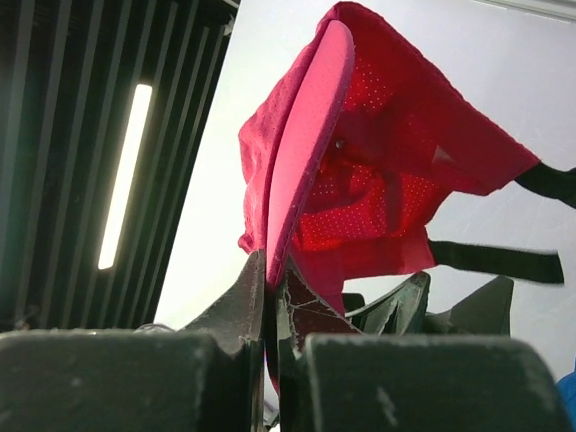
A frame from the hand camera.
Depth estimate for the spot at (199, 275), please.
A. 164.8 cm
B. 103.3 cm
B

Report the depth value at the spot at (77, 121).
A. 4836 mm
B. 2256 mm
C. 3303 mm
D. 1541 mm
B

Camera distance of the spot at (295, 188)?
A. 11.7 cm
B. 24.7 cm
A

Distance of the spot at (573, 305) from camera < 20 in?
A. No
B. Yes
A

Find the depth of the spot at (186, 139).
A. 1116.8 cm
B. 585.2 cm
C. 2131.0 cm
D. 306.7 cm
D

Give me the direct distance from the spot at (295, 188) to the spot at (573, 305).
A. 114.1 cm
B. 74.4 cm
B

